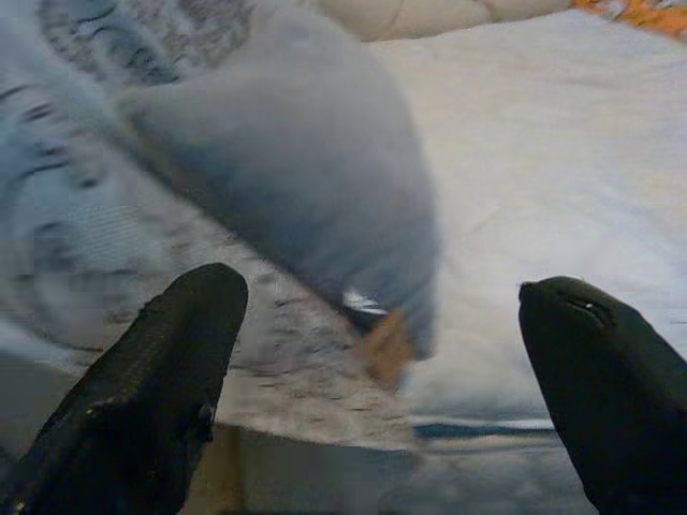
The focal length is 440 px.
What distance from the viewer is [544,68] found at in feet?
2.982

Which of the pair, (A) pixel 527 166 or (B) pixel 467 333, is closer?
(B) pixel 467 333

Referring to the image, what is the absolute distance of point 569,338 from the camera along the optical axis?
8.3 cm

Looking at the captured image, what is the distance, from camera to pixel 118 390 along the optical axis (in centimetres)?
6.1

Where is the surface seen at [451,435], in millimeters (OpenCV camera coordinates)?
(94, 155, 395)

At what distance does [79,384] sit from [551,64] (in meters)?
1.065

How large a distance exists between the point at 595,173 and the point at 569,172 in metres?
0.031

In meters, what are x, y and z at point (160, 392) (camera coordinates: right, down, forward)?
(-0.027, 0.019, 0.065)

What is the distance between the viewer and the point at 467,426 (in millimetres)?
390

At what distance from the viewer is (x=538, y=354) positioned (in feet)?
0.306

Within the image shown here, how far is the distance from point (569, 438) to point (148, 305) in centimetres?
8.0

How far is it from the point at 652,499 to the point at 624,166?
62.8cm

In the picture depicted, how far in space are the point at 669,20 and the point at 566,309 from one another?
128.0 centimetres

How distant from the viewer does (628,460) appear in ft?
0.220

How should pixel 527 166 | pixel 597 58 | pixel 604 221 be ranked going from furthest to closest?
pixel 597 58, pixel 527 166, pixel 604 221

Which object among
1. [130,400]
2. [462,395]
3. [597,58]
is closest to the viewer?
[130,400]

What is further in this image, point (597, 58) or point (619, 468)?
point (597, 58)

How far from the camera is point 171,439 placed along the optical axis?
0.068 m

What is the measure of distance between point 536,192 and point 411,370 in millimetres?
309

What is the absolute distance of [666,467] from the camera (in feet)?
0.205

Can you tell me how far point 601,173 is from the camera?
0.574 m

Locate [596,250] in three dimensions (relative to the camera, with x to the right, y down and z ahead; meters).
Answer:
(0.263, -0.013, 0.460)

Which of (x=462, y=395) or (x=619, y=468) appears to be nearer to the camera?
(x=619, y=468)
